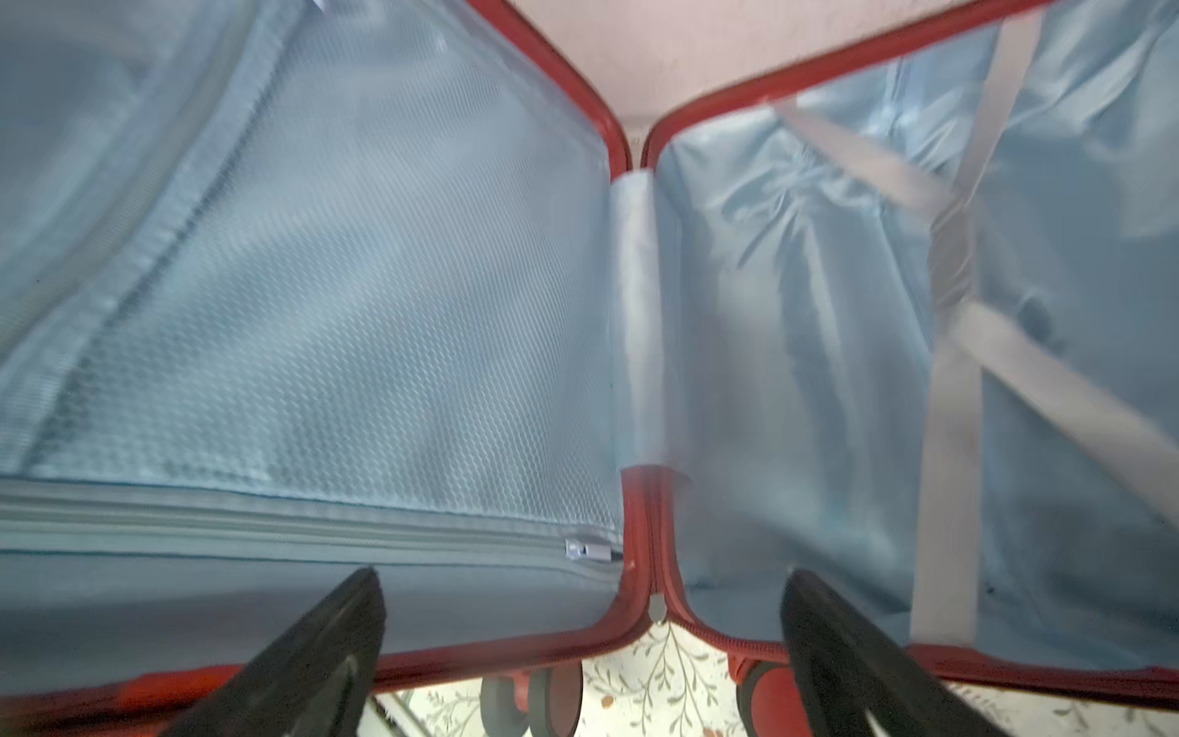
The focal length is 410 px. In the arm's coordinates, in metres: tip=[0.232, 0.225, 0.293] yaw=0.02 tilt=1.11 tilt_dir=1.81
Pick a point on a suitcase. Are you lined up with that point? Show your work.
Suitcase: at (439, 351)
Where the gripper would land if lowered vertically: (703, 636)
Error right in the image: about -0.075 m
Error up in the image: about 0.095 m
Image right, in the arm's axes = (cos(yaw), sin(yaw)) = (cos(0.02), sin(0.02)) = (1.000, 0.020)
Image up, in the arm's axes = (-sin(yaw), cos(yaw)) = (-0.020, 1.000)
Move = error right * image right + error up * image up = -0.075 * (1.000, 0.020) + 0.095 * (-0.020, 1.000) = (-0.077, 0.093) m
Goal = tip + move = (0.232, 0.225) + (-0.077, 0.093) = (0.155, 0.318) m
Distance to move = sqrt((-0.077)^2 + 0.093^2) = 0.121 m
Lined up (within 0.02 m)? 0.121 >= 0.02, so no
